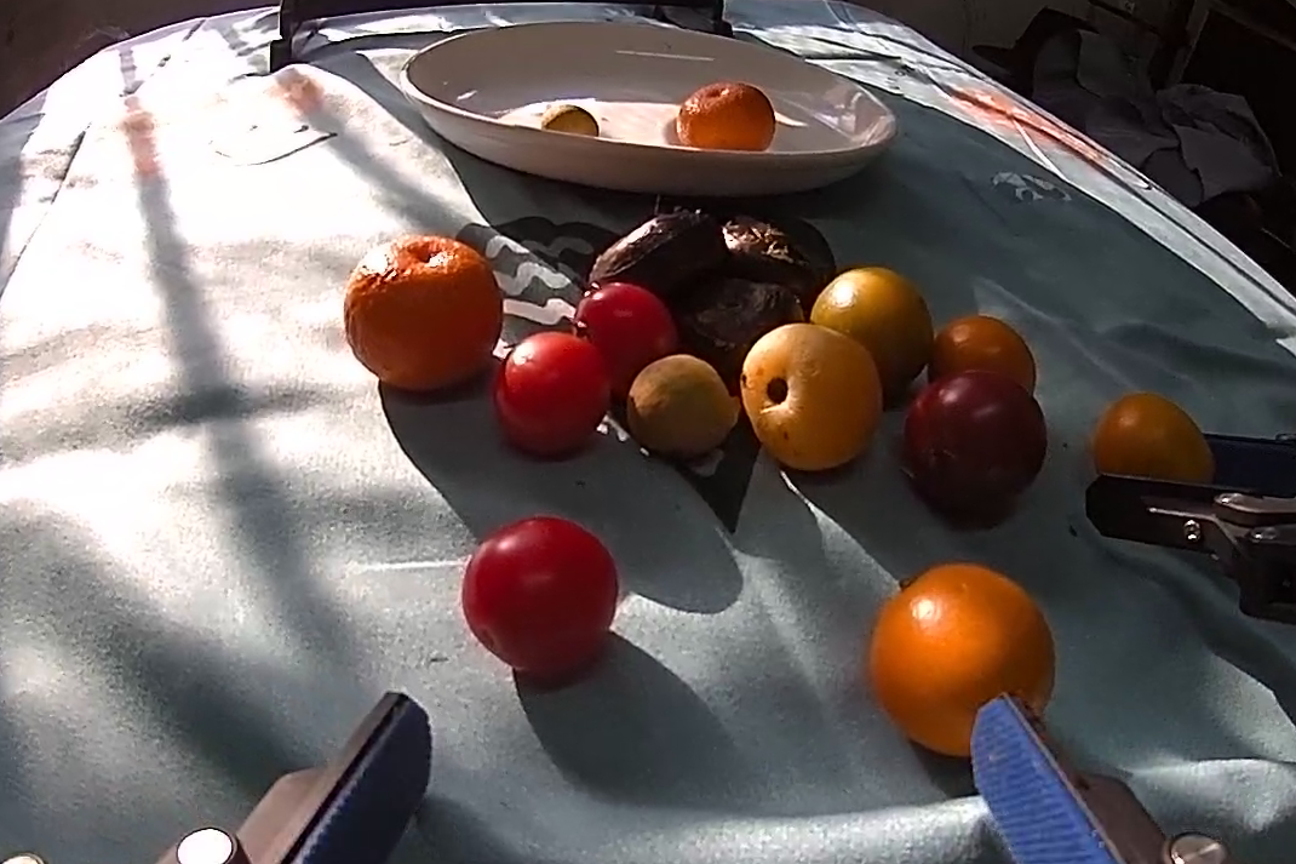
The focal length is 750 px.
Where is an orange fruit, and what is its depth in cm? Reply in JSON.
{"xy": [964, 635], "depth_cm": 13.0}
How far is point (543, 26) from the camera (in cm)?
39.8
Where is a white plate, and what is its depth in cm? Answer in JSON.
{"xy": [480, 89], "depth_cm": 35.5}
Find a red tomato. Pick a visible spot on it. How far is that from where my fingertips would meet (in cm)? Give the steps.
Where the fingertips would meet: at (697, 688), depth ≈ 13.1 cm
Red tomato: at (540, 585), depth ≈ 13.5 cm
Ahead = object depth − fingertip depth = 13.5 − 13.1 = 0.4 cm
Right of the fingertips ≈ -2.9 cm
Down from the fingertips ≈ -1.8 cm
Straight-line distance = √(ahead² + right² + down²) = √(0.4² + (-2.9)² + (-1.8)²) = 3.4 cm
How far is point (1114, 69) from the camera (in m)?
1.013
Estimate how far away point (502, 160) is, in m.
0.279
